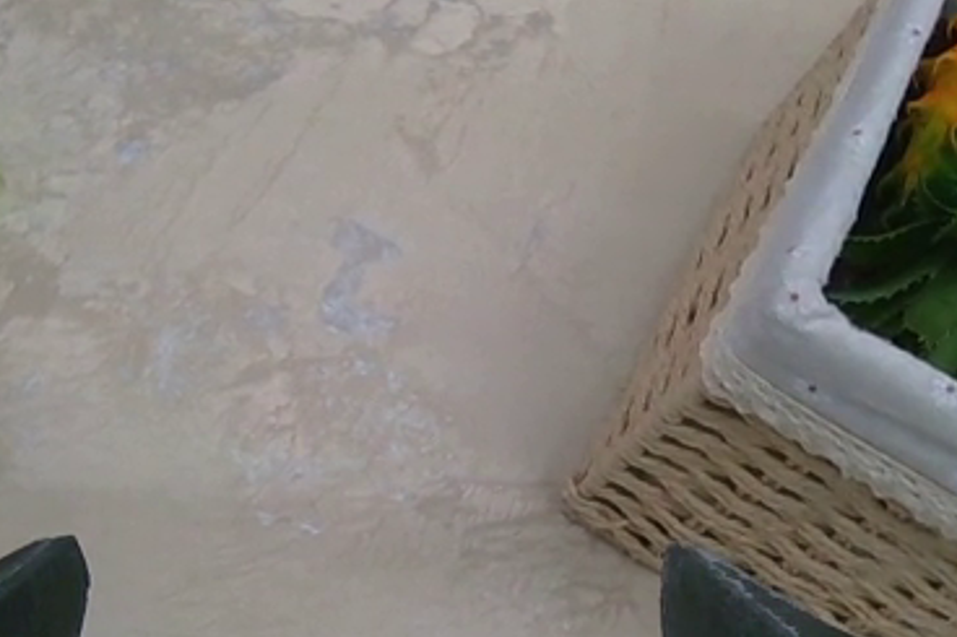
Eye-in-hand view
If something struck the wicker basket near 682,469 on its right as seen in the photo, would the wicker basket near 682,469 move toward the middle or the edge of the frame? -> The middle
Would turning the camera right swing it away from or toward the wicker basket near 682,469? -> Toward
